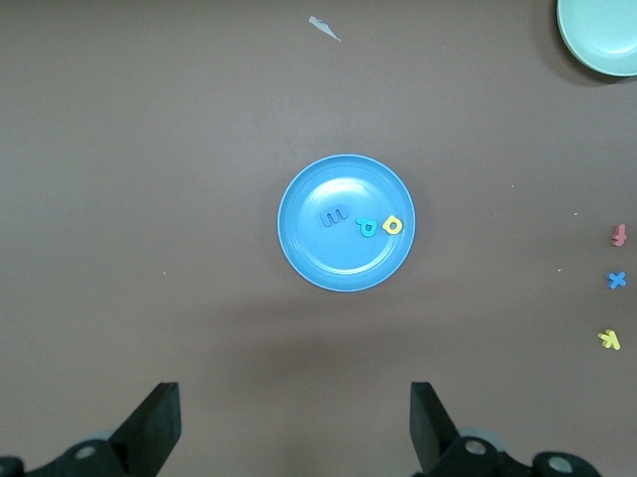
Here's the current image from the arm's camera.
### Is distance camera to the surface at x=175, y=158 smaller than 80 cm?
Yes.

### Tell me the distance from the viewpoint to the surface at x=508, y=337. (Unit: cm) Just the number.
60.4

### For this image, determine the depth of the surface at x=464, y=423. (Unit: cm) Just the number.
61.6

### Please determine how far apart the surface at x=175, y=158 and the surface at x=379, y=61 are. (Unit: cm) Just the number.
33.0

